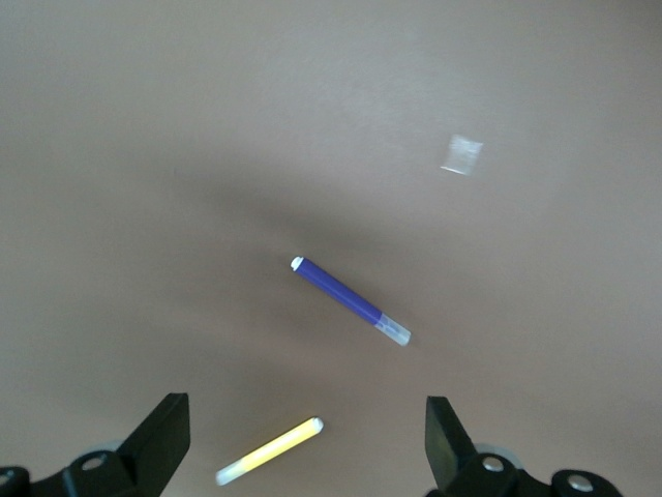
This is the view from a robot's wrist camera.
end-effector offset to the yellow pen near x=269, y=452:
left by 5.8 centimetres, down by 16.9 centimetres, forward by 24.0 centimetres
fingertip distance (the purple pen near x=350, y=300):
21.5 centimetres
